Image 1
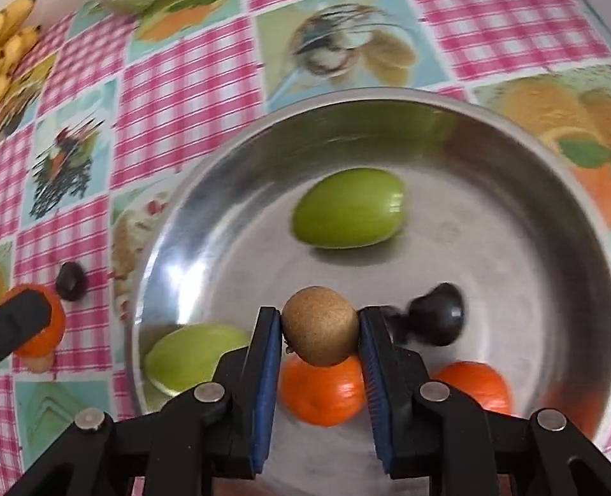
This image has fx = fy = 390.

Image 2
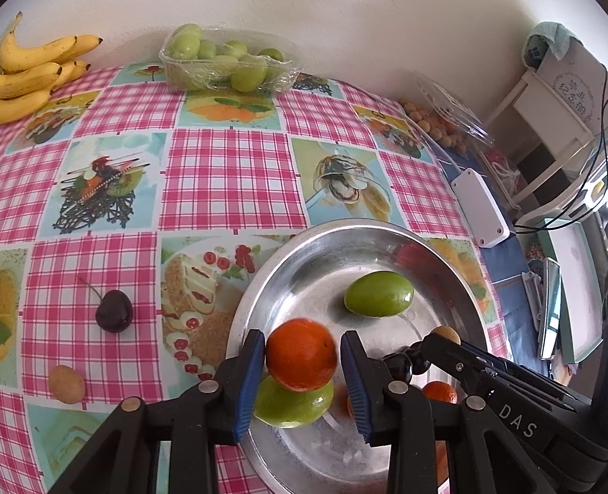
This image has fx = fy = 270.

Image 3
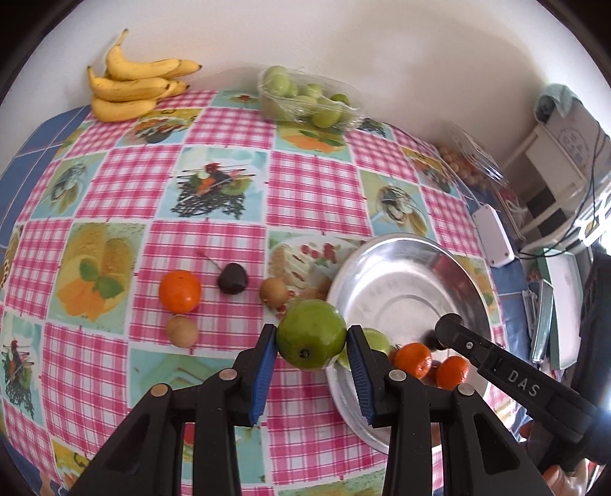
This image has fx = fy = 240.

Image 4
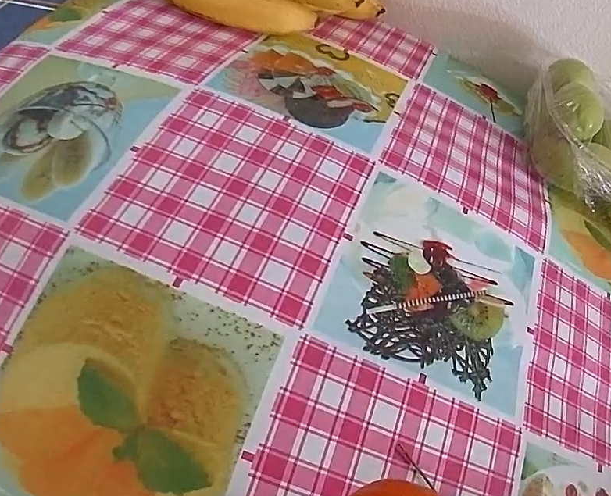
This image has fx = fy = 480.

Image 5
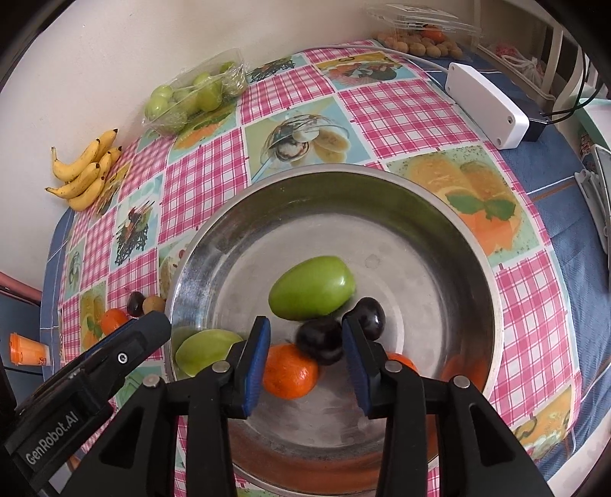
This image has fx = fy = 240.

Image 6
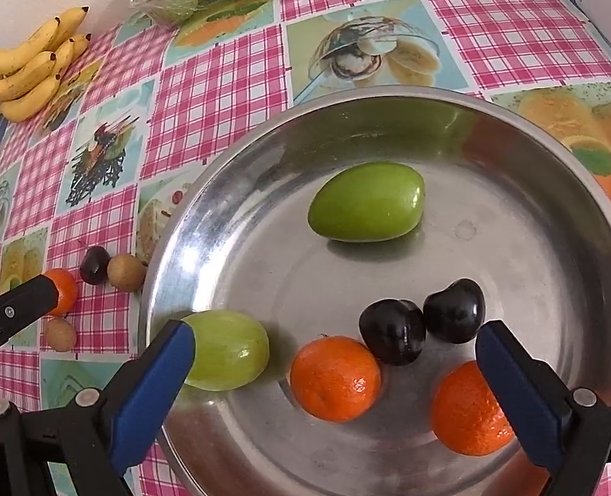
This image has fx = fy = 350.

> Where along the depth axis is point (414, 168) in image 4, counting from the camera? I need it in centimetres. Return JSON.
{"answer_cm": 29.8}
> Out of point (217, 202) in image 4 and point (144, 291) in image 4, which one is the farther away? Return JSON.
{"answer": "point (217, 202) in image 4"}
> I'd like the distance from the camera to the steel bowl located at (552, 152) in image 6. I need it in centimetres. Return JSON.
{"answer_cm": 12.6}
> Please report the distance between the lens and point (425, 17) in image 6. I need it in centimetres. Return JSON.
{"answer_cm": 21.2}
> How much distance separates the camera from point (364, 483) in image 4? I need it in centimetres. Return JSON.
{"answer_cm": 18.2}
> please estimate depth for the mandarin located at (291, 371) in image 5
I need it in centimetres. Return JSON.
{"answer_cm": 12.5}
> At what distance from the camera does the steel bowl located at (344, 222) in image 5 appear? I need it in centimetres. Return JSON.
{"answer_cm": 17.4}
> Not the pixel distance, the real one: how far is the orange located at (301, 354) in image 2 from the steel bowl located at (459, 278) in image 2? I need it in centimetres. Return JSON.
{"answer_cm": 18.8}
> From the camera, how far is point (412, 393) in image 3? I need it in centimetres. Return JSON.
{"answer_cm": 6.3}
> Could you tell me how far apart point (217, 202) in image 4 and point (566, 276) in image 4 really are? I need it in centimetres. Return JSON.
{"answer_cm": 22.4}
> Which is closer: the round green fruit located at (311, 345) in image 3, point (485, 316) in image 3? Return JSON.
{"answer": "round green fruit located at (311, 345) in image 3"}
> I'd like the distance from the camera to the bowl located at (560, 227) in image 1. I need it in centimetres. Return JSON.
{"answer_cm": 15.2}
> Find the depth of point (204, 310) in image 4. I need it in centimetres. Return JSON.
{"answer_cm": 21.0}
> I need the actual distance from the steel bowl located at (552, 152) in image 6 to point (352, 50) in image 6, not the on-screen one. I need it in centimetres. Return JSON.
{"answer_cm": 15.8}
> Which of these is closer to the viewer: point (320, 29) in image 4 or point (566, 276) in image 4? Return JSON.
{"answer": "point (566, 276) in image 4"}
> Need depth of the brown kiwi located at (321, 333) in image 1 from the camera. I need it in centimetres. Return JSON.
{"answer_cm": 11.2}
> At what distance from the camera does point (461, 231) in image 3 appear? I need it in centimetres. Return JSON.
{"answer_cm": 33.9}
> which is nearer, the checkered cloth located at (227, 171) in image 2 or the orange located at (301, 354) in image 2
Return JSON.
{"answer": "orange"}
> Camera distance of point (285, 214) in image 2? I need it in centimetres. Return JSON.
{"answer_cm": 22.6}
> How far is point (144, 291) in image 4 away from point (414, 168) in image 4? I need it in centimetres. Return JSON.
{"answer_cm": 17.9}
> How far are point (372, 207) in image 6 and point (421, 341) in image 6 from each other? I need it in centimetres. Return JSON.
{"answer_cm": 6.0}
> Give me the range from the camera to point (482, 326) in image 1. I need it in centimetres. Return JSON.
{"answer_cm": 16.9}
